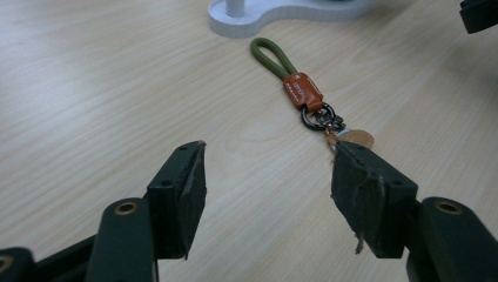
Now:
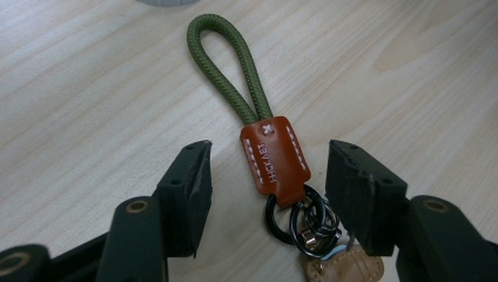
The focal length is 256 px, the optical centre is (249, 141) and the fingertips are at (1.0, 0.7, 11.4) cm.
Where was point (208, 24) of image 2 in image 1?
[262, 42]
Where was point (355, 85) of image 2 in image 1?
[342, 68]
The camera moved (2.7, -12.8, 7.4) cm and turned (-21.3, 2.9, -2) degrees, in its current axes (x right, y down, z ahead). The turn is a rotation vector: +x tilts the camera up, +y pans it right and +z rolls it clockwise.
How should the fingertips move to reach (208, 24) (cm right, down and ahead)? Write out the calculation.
In image 1: (262, 42)
Lens distortion: small
Corrected for the turn = (262, 42) rotated by (21.3, -2.9, 2) degrees = (257, -92)
Parallax in y = -92 - 24 = -116 px
Pixels from centre = -92 - 141 = -233 px
Depth = (focal length × move down - pixels from centre × move ahead) / parallax = (256 × (-12.8) - (-233) × 7.4) / (-116) = (-3276.8 - (-1724.2)) / (-116) = -1552.6 / (-116) = 13.4 cm
Right of the camera = (x - centre x) × depth / focal length = (208 - 249) × 13.4 / 256 = -2.1 cm
Down from the camera = (y - centre y) × depth / focal length = (24 - 141) × 13.4 / 256 = -6.1 cm
From the fingertips = (right, down, depth) - fingertips = (-2.1, -6.1, 13.4) - (1.0, 0.7, 11.4) = (-3.1, -6.8, 2.0) cm
Between the fingers? no
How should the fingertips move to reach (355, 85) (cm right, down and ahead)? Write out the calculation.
In image 1: (342, 68)
Lens distortion: small
Corrected for the turn = (342, 68) rotated by (21.3, -2.9, 2) degrees = (349, -46)
Parallax in y = -46 - 85 = -131 px
Pixels from centre = -46 - 141 = -187 px
Depth = (focal length × move down - pixels from centre × move ahead) / parallax = (256 × (-12.8) - (-187) × 7.4) / (-131) = (-3276.8 - (-1383.8)) / (-131) = -1893 / (-131) = 14.5 cm
Right of the camera = (x - centre x) × depth / focal length = (355 - 249) × 14.5 / 256 = 6.0 cm
Down from the camera = (y - centre y) × depth / focal length = (85 - 141) × 14.5 / 256 = -3.2 cm
From the fingertips = (right, down, depth) - fingertips = (6.0, -3.2, 14.5) - (1.0, 0.7, 11.4) = (5.0, -3.9, 3.1) cm
Between the fingers? no
